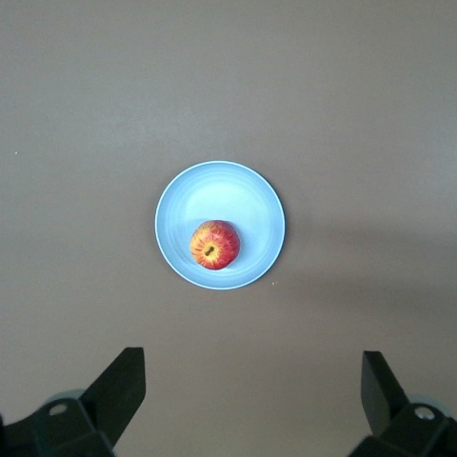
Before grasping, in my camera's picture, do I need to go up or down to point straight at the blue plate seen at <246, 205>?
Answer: up
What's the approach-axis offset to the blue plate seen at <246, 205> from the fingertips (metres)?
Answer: 0.422 m
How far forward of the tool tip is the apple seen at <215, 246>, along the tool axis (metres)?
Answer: 0.369 m
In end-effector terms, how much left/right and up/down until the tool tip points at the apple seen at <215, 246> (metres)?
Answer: 0.079 m left; 0.010 m up
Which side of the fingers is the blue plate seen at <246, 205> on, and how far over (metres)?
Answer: 0.039 m left
